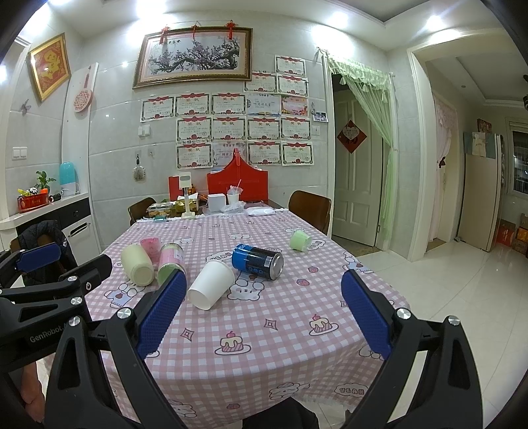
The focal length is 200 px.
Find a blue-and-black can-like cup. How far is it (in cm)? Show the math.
Position in the image: (258, 261)
Opposite edges: (231, 257), (282, 267)
Size in pixels = √((282 - 231)² + (267 - 257)²) = 52 px
Real size ≈ 12.4 cm
Depth = focal length · real size / size in pixels = 200 · 12.4 / 52 = 47.7 cm
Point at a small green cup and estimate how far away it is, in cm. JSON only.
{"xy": [299, 240], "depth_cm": 58.6}
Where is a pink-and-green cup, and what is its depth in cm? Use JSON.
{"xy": [170, 261], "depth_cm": 40.1}
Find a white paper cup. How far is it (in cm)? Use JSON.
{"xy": [211, 284], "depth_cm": 35.2}
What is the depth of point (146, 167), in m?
1.342
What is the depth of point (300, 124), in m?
1.553
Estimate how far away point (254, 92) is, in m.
1.401
